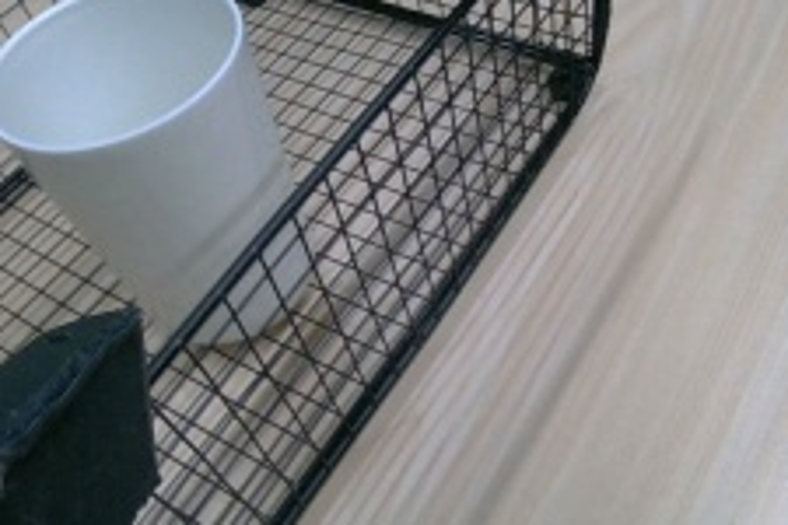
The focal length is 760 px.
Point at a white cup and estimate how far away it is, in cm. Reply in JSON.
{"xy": [145, 138], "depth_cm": 18.4}
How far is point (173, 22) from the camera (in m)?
0.231
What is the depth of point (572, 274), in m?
0.277
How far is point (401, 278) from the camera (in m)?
0.283
